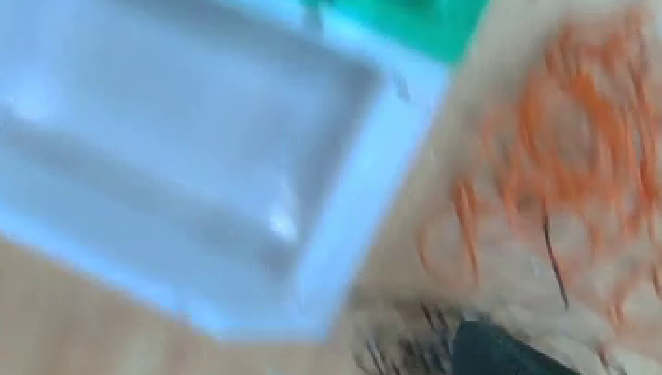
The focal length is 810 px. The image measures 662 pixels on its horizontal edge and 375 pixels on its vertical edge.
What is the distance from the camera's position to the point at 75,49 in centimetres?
34.4

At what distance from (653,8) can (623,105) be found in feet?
0.129

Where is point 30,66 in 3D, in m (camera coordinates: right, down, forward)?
(-0.133, -0.054, 0.344)

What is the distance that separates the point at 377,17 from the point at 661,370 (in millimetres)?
209

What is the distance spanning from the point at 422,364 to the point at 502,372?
0.251 metres

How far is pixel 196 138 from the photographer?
350mm

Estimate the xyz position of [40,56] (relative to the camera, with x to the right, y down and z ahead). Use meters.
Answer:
(-0.128, -0.058, 0.344)

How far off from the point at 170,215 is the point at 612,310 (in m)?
0.197

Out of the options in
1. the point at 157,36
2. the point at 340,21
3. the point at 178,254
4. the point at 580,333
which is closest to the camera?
the point at 340,21

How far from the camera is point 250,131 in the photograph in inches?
13.77

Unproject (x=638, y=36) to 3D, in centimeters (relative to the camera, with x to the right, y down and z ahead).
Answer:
(12.2, -6.0, 34.5)

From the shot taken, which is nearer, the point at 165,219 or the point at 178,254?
the point at 178,254

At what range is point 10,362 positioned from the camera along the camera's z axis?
1.218ft

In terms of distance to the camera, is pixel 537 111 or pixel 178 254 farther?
pixel 537 111

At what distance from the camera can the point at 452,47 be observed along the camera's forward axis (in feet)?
1.016

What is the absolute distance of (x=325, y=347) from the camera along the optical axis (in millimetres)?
368

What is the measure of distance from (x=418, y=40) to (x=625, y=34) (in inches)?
3.92

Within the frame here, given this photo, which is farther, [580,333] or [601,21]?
[580,333]

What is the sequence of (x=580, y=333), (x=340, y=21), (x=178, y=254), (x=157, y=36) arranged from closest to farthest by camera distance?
(x=340, y=21), (x=178, y=254), (x=157, y=36), (x=580, y=333)

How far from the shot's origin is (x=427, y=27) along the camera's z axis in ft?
0.973

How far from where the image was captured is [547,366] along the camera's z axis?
0.118m

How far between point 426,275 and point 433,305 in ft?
0.046

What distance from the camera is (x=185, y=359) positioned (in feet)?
1.215
